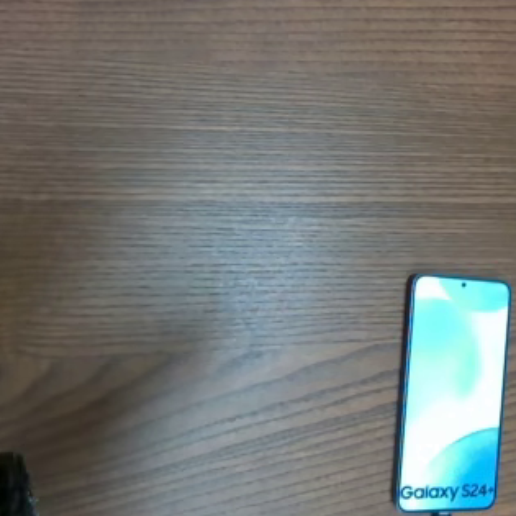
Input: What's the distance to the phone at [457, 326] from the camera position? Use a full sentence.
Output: The phone at [457, 326] lies at roughly 35.5 cm from the camera.
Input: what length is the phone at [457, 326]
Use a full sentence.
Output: The span of the phone at [457, 326] along its longest direction is 15.6 cm.
